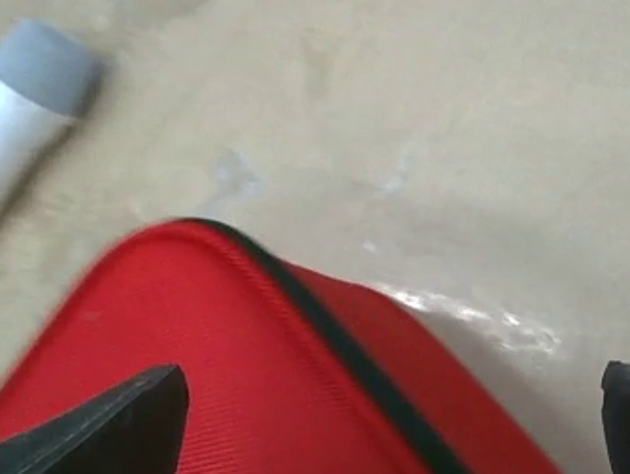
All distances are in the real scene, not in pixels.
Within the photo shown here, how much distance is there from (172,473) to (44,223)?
0.287 m

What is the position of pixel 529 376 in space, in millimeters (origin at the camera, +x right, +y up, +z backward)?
(76, -49, -254)

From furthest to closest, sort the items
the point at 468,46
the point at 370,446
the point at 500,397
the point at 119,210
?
1. the point at 119,210
2. the point at 468,46
3. the point at 500,397
4. the point at 370,446

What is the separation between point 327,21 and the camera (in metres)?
0.338

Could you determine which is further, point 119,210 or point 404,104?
point 119,210

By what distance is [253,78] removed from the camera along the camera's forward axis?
352mm

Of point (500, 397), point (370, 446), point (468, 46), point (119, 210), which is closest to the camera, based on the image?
point (370, 446)

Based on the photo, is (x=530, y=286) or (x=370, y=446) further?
(x=530, y=286)

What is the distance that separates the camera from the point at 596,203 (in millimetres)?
256

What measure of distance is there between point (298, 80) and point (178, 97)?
6.9 centimetres

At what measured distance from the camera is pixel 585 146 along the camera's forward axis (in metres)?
0.263

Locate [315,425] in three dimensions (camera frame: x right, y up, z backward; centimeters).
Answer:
(0.0, -4.6, -17.9)

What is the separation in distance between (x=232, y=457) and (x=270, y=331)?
33mm

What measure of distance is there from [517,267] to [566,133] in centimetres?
5.3

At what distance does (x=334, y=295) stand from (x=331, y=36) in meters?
0.157

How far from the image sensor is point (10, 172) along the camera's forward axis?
398mm

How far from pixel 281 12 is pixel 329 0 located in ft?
0.082

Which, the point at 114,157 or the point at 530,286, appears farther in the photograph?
the point at 114,157

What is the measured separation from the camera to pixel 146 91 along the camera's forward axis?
38.7 cm

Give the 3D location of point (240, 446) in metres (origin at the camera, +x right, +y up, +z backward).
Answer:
(-0.019, -0.053, -0.188)

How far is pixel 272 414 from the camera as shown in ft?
0.609

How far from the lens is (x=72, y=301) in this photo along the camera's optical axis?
22.9cm

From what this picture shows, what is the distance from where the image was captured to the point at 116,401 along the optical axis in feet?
0.399
